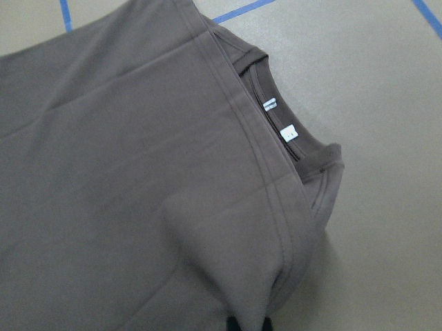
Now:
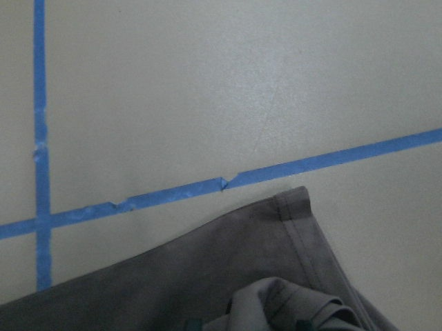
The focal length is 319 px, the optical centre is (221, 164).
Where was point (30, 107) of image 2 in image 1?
[62, 24]
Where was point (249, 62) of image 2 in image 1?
out of view
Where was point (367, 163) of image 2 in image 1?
[255, 12]
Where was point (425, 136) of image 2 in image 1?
out of view
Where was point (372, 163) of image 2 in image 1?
[258, 11]
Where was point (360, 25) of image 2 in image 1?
out of view
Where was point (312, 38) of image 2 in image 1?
out of view
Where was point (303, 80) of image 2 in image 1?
out of view
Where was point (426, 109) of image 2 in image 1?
out of view
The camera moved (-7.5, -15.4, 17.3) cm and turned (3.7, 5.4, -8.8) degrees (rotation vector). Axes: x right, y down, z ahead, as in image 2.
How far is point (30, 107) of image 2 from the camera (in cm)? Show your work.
In image 1: (62, 24)
Lens distortion: small
With the camera's turn undone = (62, 24) rotated by (-3.7, -5.4, 8.8) degrees = (51, 16)
Parallax in y = 16 − 107 = -91 px
Pixels from centre = 16 − 164 = -148 px
Depth = (focal length × move down − pixels from centre × move ahead) / parallax = (319 × (-15.4) − (-148) × 17.3) / (-91) = (-4912.6 − (-2560.4)) / (-91) = -2352.2 / (-91) = 25.8 cm
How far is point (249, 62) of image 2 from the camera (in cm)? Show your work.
In image 1: out of view, so can't triangulate
Depth by eye ≈ 27.0 cm
